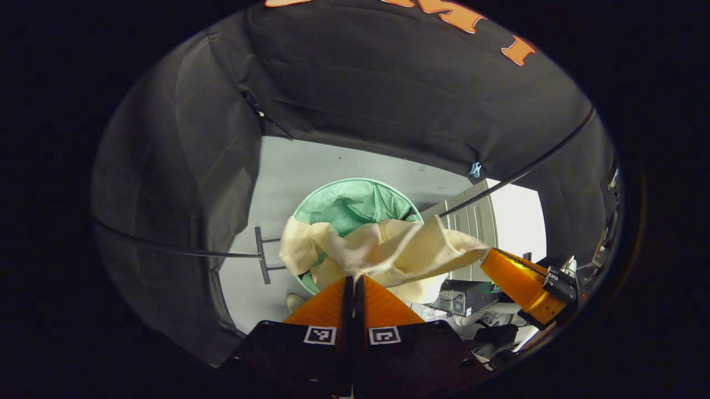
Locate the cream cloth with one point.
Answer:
(388, 249)

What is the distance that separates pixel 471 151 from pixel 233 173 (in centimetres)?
120.3

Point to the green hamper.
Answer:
(355, 202)

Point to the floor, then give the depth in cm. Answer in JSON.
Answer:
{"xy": [310, 166], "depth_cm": 88.4}

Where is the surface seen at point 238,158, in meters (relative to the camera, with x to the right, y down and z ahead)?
(-0.507, -0.220, 0.636)

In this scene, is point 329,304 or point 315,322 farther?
point 329,304

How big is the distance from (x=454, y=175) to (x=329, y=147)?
88.6 cm

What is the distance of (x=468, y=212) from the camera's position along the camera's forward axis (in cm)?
61.0

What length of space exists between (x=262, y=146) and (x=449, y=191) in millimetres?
1207

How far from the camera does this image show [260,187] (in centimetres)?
81.3

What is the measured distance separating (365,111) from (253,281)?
98.5cm

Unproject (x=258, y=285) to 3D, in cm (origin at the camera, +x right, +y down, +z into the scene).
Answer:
(-43.3, 43.2, 63.9)

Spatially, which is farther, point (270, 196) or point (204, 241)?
point (270, 196)

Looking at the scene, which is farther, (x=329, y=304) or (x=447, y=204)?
(x=447, y=204)

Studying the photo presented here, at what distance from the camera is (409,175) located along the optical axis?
1.03 meters

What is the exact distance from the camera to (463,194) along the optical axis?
2.170 feet

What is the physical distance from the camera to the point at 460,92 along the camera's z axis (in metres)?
0.45

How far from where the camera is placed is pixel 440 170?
1.10 meters

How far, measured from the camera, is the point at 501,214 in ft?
1.57

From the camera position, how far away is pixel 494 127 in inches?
21.70
